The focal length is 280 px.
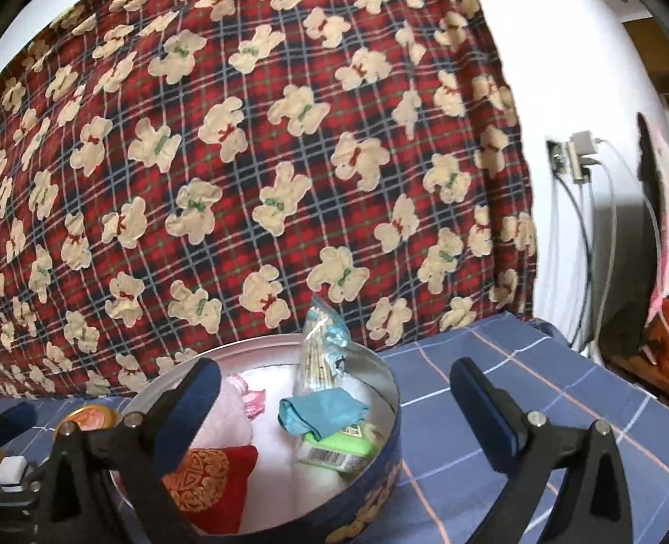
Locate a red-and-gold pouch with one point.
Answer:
(215, 474)

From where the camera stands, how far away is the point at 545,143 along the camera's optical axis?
0.382m

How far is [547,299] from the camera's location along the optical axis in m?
0.444

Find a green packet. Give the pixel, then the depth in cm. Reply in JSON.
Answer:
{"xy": [337, 451], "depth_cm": 16.0}

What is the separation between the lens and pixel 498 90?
300 millimetres

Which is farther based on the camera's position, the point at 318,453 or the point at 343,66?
the point at 343,66

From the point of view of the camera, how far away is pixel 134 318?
0.951 ft

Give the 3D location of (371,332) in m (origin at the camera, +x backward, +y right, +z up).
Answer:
(-0.366, 0.050, -0.082)

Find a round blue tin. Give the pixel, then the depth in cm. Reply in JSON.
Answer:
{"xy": [373, 505], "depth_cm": 12.9}

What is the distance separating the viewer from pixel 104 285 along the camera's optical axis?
268mm

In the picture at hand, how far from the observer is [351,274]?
345 millimetres

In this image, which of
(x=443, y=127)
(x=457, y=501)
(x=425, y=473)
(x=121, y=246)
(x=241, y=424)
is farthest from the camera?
(x=443, y=127)

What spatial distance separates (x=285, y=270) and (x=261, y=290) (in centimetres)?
3.8

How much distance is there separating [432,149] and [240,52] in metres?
0.291

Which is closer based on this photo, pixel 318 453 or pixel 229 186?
pixel 318 453

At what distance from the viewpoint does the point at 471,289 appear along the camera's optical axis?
387 millimetres

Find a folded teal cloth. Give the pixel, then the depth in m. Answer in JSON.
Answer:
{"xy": [323, 409], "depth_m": 0.182}

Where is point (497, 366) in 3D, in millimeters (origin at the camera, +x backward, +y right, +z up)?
(-280, 199, -113)

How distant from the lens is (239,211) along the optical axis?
1.005 ft

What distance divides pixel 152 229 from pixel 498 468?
1.190ft

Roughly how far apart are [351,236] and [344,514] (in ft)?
0.940
